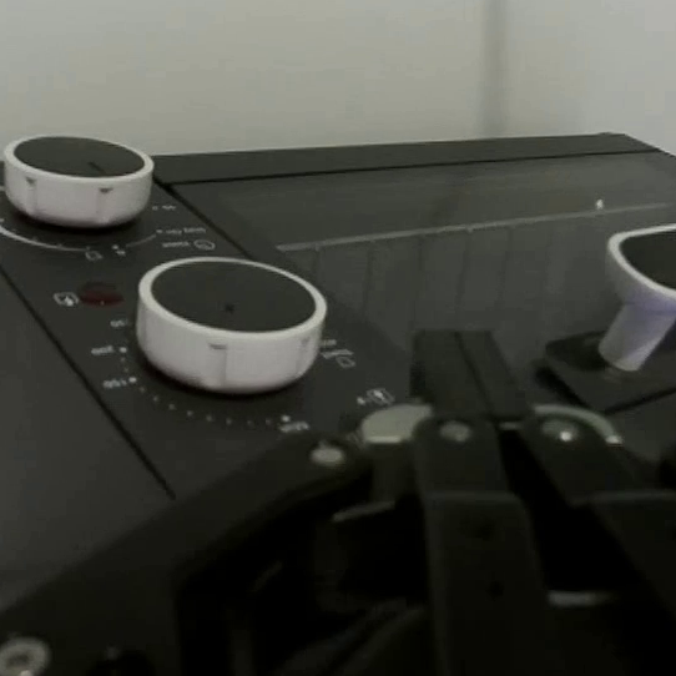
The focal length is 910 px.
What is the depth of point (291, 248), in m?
0.275
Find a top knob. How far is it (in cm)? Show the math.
Pixel: (77, 178)
Edges: (3, 177), (151, 187)
Apparent size = √((151 - 3)² + (187 - 177)²) = 148 px
Real size ≈ 4.0 cm
Depth = focal length × real size / apparent size = 910 × 4.0 / 148 = 24.6 cm
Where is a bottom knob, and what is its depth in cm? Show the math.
Pixel: (227, 309)
Edges: (137, 319), (320, 332)
Apparent size = √((320 - 137)² + (332 - 319)²) = 183 px
Real size ≈ 3.8 cm
Depth = focal length × real size / apparent size = 910 × 3.8 / 183 = 18.9 cm
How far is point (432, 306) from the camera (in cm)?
25.9
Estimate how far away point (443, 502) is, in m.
0.104
